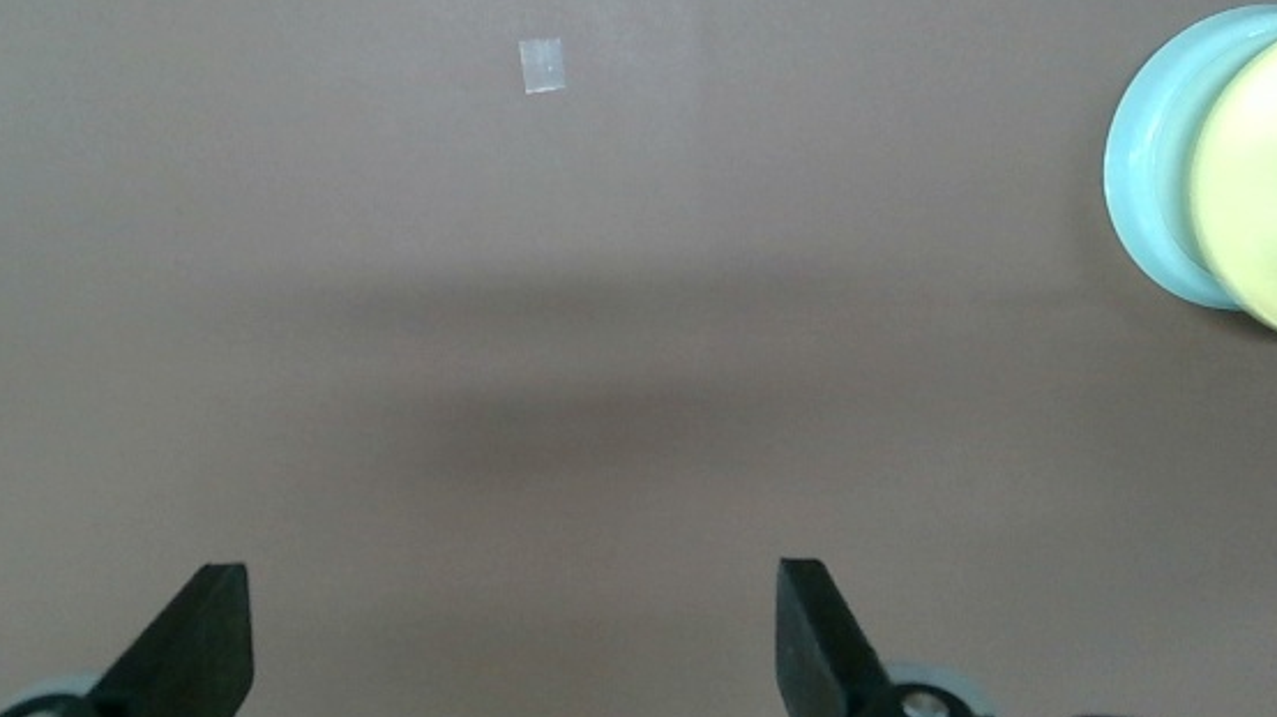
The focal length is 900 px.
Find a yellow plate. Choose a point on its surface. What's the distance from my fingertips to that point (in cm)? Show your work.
Where the fingertips would meet: pixel (513, 580), depth ≈ 16.4 cm
Yellow plate: pixel (1245, 153), depth ≈ 43.9 cm
Forward = object depth - fingertip depth = 43.9 - 16.4 = 27.5 cm
Right of the fingertips ≈ 34.6 cm
Down from the fingertips ≈ -10.7 cm
Total distance = sqrt(forward^2 + right^2 + down^2) = sqrt(27.5^2 + 34.6^2 + (-10.7)^2) = 45.5 cm
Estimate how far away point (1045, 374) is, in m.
0.543
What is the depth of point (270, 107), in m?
0.528
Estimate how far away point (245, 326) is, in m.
0.545
